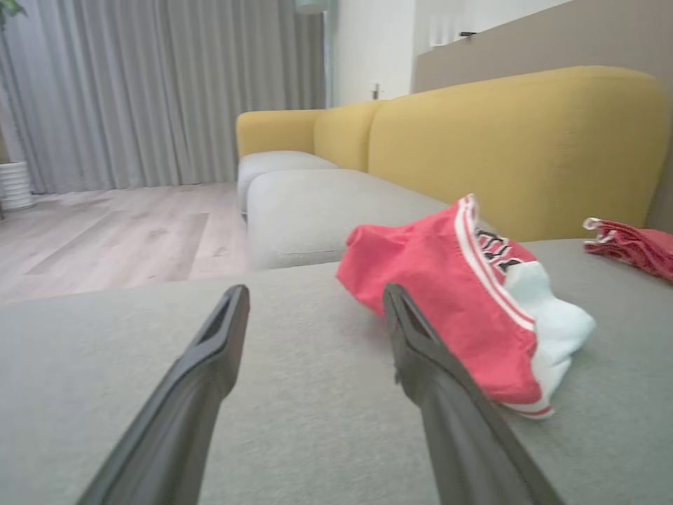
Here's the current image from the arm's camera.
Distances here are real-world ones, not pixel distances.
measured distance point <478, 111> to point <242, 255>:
1.09 m.
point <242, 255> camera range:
1.56 m.
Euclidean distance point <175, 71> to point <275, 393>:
3.68 m.
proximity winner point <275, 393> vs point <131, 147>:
Point <275, 393>.
